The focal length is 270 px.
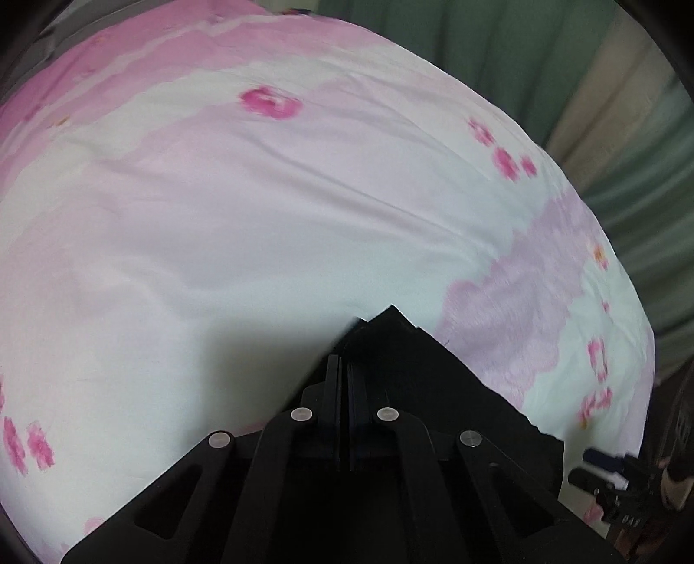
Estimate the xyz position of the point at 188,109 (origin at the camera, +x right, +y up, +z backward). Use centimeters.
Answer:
(-15.7, 18.7, -18.7)

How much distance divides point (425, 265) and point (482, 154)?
0.624 feet

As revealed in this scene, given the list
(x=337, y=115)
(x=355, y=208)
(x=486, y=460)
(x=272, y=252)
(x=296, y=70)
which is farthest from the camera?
(x=296, y=70)

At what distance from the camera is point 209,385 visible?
12.6 centimetres

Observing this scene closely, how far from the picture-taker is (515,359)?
0.188 meters

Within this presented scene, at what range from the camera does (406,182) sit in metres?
0.197

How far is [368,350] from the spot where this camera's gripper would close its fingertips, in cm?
1.8

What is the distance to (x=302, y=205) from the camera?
17.0 cm

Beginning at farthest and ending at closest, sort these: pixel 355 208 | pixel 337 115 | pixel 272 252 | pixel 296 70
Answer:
pixel 296 70
pixel 337 115
pixel 355 208
pixel 272 252

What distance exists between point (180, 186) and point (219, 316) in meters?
0.106

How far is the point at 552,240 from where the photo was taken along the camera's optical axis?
263 mm

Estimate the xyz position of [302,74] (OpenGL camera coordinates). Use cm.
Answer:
(-5.0, 26.6, -23.8)

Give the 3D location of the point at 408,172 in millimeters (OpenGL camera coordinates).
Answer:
(53, 102, -201)

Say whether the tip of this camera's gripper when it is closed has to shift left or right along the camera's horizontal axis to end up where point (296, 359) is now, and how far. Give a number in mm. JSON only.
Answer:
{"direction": "left", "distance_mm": 25}

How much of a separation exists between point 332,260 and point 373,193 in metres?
0.065

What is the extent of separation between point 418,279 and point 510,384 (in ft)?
0.400

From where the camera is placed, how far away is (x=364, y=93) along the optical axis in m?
0.238

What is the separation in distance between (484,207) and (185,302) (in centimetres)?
25.9

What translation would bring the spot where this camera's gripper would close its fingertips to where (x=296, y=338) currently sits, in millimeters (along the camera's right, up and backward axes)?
(-26, 11, -13)

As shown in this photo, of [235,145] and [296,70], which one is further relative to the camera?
[296,70]

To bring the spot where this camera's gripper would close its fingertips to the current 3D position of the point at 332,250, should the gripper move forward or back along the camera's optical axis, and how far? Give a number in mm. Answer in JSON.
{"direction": "forward", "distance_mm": 33}

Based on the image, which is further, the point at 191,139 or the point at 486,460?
the point at 191,139

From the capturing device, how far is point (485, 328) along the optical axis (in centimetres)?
18.2

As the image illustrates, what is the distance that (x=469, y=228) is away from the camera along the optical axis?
0.205 metres

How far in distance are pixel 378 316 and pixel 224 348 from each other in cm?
8.9

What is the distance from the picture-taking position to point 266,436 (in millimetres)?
68

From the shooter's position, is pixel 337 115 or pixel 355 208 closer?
pixel 355 208
